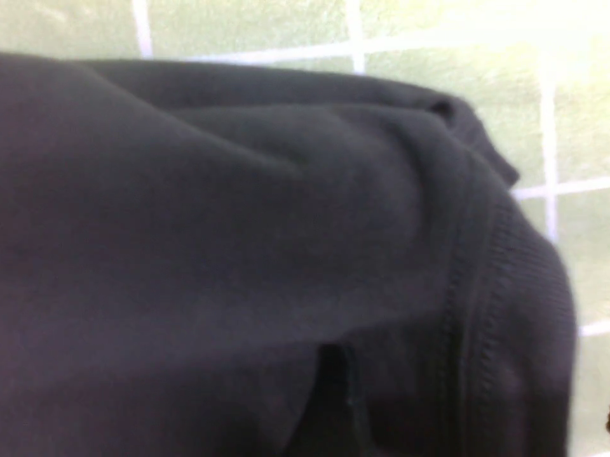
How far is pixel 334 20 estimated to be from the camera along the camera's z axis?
0.407ft

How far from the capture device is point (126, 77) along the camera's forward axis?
12.0cm

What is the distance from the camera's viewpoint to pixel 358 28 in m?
0.125

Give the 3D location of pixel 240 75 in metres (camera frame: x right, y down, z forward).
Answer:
(-0.014, -0.032, 0.122)

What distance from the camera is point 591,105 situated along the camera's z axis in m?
0.137

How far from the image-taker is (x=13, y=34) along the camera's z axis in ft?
0.377

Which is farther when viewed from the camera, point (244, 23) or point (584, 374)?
point (584, 374)

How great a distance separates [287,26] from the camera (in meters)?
0.123

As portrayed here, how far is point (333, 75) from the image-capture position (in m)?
0.124

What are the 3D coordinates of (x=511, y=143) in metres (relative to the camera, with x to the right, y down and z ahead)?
(0.047, -0.020, 0.135)

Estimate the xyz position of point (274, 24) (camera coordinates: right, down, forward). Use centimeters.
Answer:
(-0.7, -4.3, 12.2)

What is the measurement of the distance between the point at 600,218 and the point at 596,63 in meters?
0.036

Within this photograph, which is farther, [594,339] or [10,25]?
[594,339]

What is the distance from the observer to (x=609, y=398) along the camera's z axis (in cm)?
15.0

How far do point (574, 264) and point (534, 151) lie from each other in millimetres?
31

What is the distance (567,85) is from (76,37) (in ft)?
0.354

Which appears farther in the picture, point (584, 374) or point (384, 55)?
point (584, 374)

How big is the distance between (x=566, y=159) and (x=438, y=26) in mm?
44

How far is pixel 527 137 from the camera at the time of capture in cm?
13.5

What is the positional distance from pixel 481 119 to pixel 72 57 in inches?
3.52

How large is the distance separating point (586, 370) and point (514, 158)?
0.193 feet
